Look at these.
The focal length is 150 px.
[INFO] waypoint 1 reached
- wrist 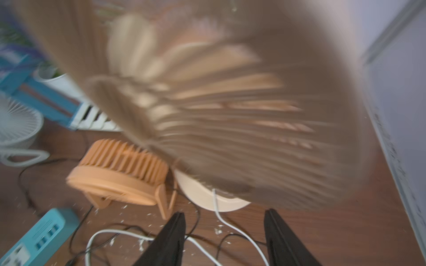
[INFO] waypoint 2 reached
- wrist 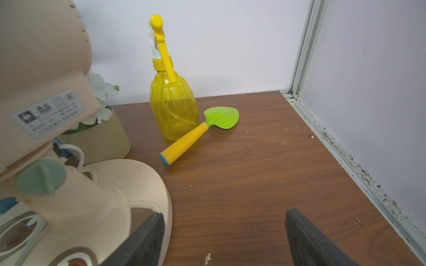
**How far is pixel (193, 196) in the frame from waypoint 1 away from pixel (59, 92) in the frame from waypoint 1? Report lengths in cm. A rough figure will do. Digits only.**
39

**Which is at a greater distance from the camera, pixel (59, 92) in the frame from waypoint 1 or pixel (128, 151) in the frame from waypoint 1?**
pixel (59, 92) in the frame from waypoint 1

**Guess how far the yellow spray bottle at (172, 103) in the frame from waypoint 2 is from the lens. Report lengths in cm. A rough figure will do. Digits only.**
27

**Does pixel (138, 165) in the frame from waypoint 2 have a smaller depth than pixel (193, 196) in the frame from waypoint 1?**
Yes

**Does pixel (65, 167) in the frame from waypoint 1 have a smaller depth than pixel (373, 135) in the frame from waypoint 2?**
No

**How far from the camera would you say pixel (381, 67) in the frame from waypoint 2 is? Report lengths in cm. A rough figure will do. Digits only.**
25

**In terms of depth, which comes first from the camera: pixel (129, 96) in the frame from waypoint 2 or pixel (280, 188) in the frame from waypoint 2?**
pixel (280, 188) in the frame from waypoint 2

